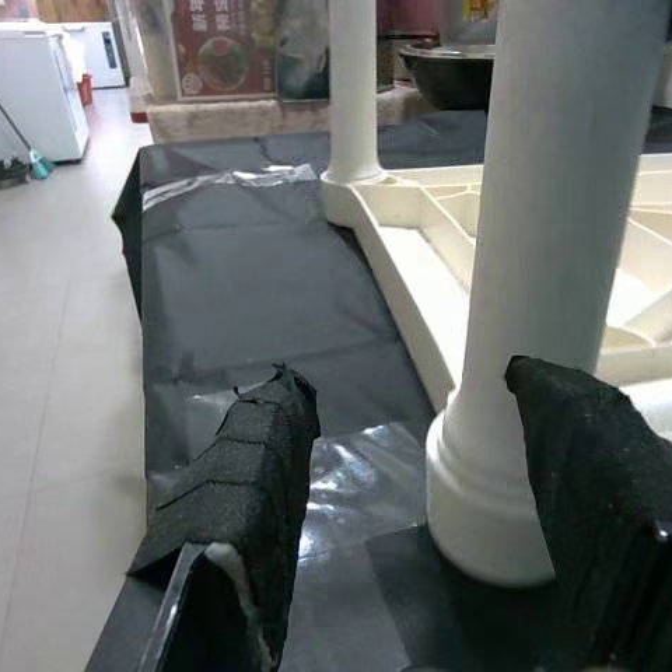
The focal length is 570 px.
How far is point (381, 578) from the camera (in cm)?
17.6
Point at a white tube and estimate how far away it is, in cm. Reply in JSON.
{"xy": [576, 69], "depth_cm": 11.5}
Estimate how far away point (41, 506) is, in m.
1.095
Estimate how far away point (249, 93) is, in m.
1.079
